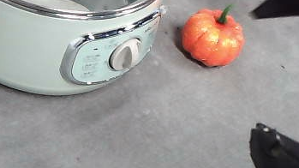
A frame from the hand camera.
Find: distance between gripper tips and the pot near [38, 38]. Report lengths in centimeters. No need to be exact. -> 23 cm, roughly.
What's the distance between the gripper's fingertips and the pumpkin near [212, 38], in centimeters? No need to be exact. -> Around 39 cm, I'd say.
